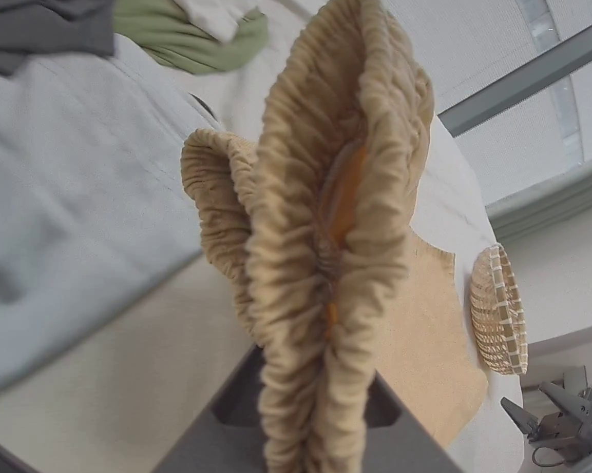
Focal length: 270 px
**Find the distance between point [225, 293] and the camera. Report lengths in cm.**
15.9cm

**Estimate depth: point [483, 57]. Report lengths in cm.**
89.8cm

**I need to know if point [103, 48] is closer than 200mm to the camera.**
yes

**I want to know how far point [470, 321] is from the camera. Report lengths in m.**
0.432m

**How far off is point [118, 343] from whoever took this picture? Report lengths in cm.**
11.2cm

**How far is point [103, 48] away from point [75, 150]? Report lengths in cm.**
6.0cm

